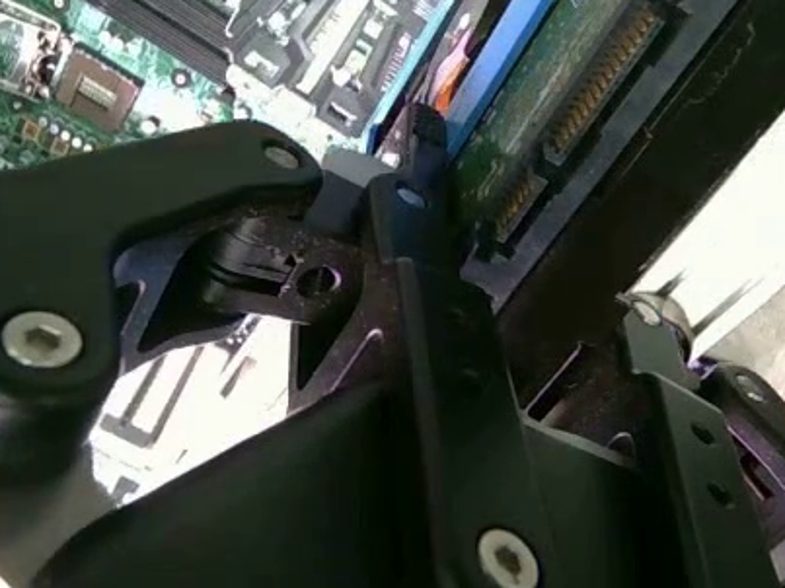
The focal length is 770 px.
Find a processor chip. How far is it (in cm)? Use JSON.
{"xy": [90, 86], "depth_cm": 44.8}
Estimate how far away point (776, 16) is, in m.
0.10
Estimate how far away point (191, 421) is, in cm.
48.5
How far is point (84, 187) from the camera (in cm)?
8.4
